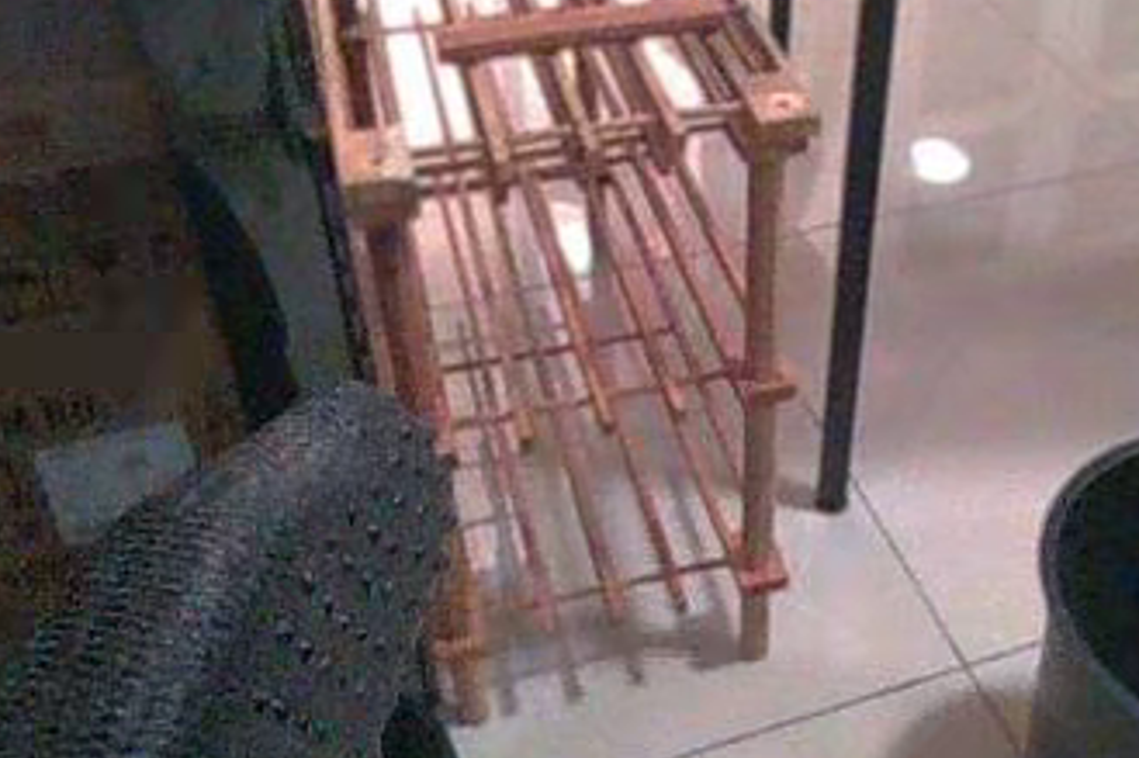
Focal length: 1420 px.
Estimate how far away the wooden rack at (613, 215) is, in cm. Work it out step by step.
True span ≈ 22.7 cm
Edges: (356, 263), (781, 184)
Apparent span = √((781 − 356)² + (263 − 184)²) = 432 px
Depth = focal length × true span ÷ apparent span = 1420 × 22.7 ÷ 432 = 74.6 cm
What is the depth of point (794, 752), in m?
0.94
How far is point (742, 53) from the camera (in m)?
0.79
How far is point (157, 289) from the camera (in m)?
0.84
